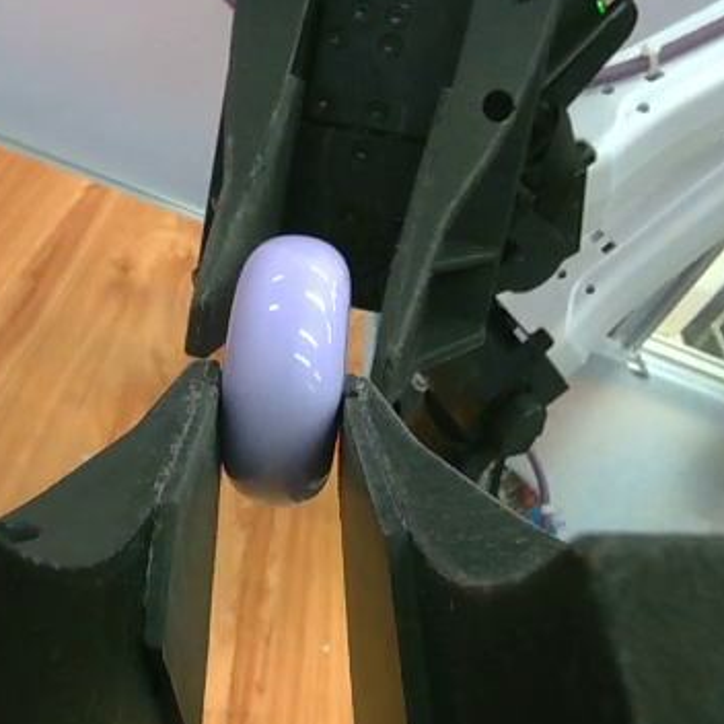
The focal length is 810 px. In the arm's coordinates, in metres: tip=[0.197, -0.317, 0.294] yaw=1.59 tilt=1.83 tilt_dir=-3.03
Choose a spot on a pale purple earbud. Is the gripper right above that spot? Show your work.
Pale purple earbud: at (284, 354)
Spot straight below the gripper: (278, 384)
Gap right in the image ≈ -0.005 m
Gap up in the image ≈ -0.015 m, ignoring height (the point only appears above the landing spot because of the viewpoint)
Image right, in the arm's axes = (cos(yaw), sin(yaw)) = (cos(1.59), sin(1.59)) = (-0.019, 1.000)
Image up, in the arm's axes = (-sin(yaw), cos(yaw)) = (-1.000, -0.019)
Move = gap right × image right + gap up × image up = -0.005 × (-0.019, 1.000) + (-0.015) × (-1.000, -0.019) = (0.015, -0.005) m
Target = tip + move = (0.197, -0.317) + (0.015, -0.005) = (0.212, -0.322) m
Distance to move = √(0.015² + (-0.005)²) = 0.016 m
Lined up (within 0.02 m)? 0.016 < 0.02, so yes
